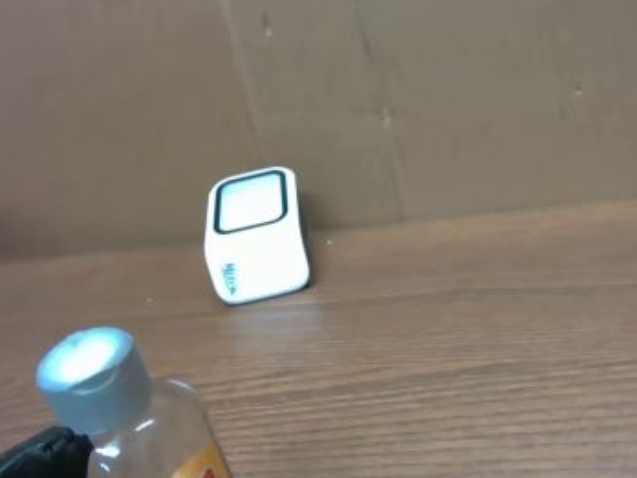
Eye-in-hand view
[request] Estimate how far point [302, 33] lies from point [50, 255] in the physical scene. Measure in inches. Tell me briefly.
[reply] That's roughly 19.6 inches.
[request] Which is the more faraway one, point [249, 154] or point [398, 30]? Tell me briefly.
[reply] Point [249, 154] is further away.
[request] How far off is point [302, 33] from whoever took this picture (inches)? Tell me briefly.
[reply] It's roughly 23.6 inches from the lens.
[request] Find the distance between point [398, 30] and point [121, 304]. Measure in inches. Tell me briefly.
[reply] I'd say 15.4 inches.
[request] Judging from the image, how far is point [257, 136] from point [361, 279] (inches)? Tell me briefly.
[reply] Around 8.6 inches.
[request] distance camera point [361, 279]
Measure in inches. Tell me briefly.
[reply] Roughly 21.9 inches from the viewpoint.
